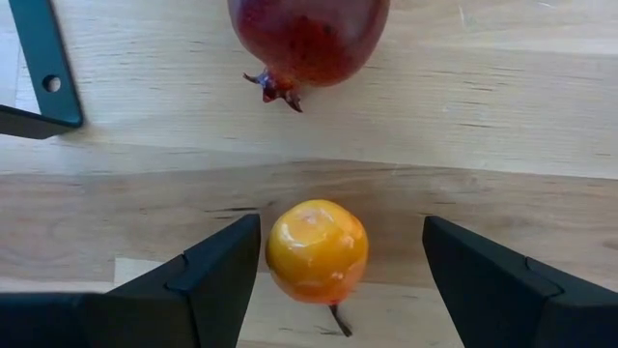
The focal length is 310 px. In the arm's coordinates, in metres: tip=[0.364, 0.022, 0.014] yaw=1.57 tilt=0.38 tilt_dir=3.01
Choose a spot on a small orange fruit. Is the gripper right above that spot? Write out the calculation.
Small orange fruit: pixel (317, 248)
Going straight down, the gripper lands at: (340, 231)
Offset right in the picture ≈ -0.010 m
Offset up in the picture ≈ -0.002 m
Picture right, in the arm's axes = (cos(yaw), sin(yaw)) = (cos(1.57), sin(1.57)) = (0.001, 1.000)
Picture up, in the arm's axes = (-sin(yaw), cos(yaw)) = (-1.000, 0.001)
Move = offset right × picture right + offset up × picture up = -0.010 × (0.001, 1.000) + (-0.002) × (-1.000, 0.001) = (0.002, -0.010) m
Target = tip + move = (0.364, 0.022) + (0.002, -0.010) = (0.366, 0.012) m
Length of the move = √(0.002² + (-0.010)²) = 0.010 m
Lined up (within 0.02 m)? 0.010 < 0.02, so yes
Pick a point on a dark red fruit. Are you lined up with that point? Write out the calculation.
Dark red fruit: pixel (309, 39)
Going straight down, the gripper lands at: (340, 231)
Offset right in the picture ≈ -0.012 m
Offset up in the picture ≈ 0.055 m
Picture right, in the arm's axes = (cos(yaw), sin(yaw)) = (cos(1.57), sin(1.57)) = (0.001, 1.000)
Picture up, in the arm's axes = (-sin(yaw), cos(yaw)) = (-1.000, 0.001)
Move = offset right × picture right + offset up × picture up = -0.012 × (0.001, 1.000) + 0.055 × (-1.000, 0.001) = (-0.055, -0.012) m
Target = tip + move = (0.364, 0.022) + (-0.055, -0.012) = (0.309, 0.010) m
Length of the move = √((-0.055)² + (-0.012)²) = 0.056 m
Lined up (within 0.02 m)? 0.056 ≥ 0.02, so no
